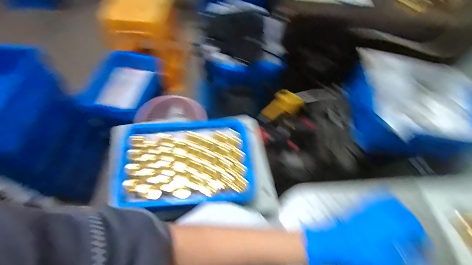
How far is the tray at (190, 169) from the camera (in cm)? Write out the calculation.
Edge pixels: (112, 168), (252, 160)
Real span ≈ 39.4 cm
Apparent span = √((252 - 112)² + (168 - 160)²) = 140 px
Focal length ≈ 230 px
Depth = focal length × real span / apparent span = 230 × 39.4 / 140 = 64.7 cm
